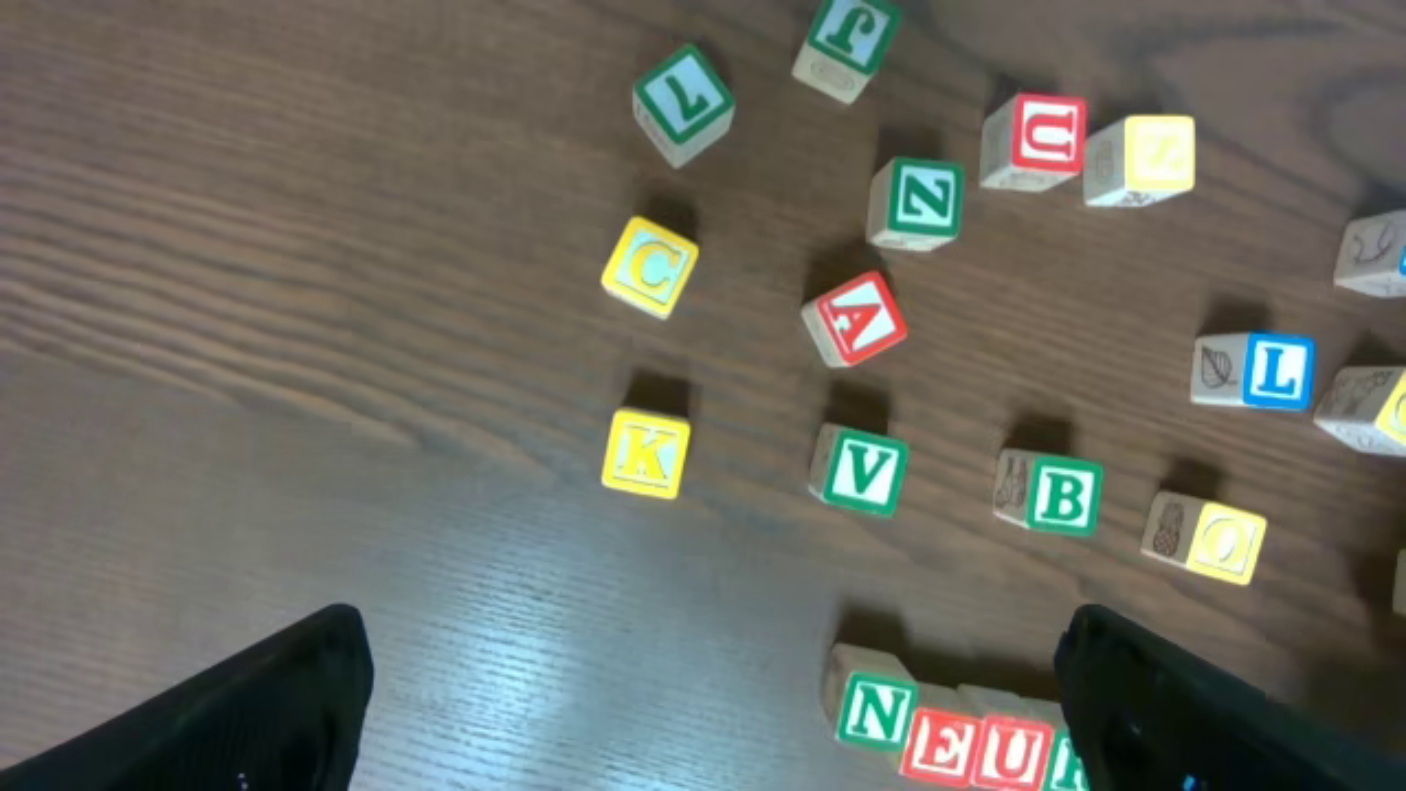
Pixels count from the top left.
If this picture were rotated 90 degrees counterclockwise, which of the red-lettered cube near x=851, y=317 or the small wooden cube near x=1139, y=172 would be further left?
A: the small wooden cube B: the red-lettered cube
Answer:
A
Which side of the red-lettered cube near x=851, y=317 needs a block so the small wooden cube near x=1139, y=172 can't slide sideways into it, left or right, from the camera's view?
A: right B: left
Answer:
A
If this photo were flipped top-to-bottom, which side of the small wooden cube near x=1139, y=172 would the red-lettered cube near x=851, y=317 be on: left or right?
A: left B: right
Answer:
A
